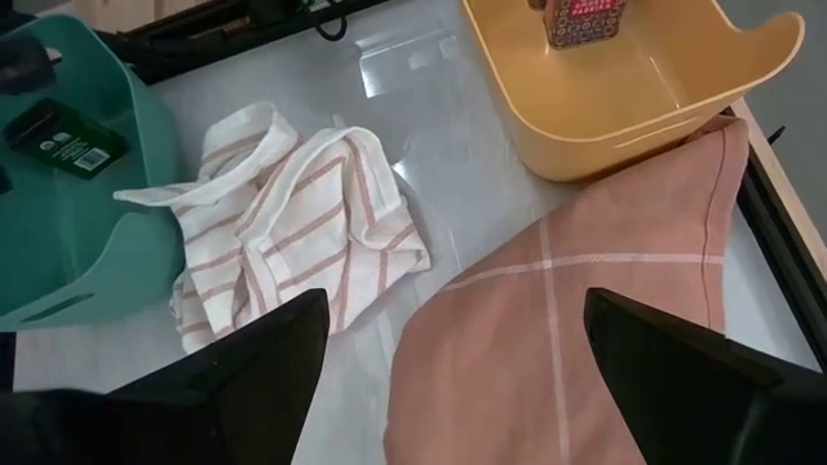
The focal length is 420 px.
The TCP reaches the container located at 604,101 after a tool-frame translation of 16.0 centimetres to the right, 3.4 centimetres up and 31.1 centimetres forward.
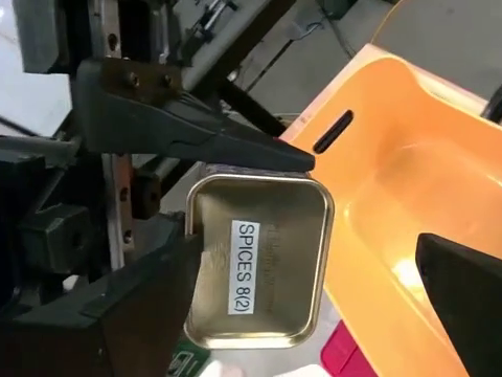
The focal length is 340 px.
The TCP reaches the container located at 259,213 after a tool-frame translation of 1.7 centimetres to the left, 0.9 centimetres up and 0.6 centimetres forward.
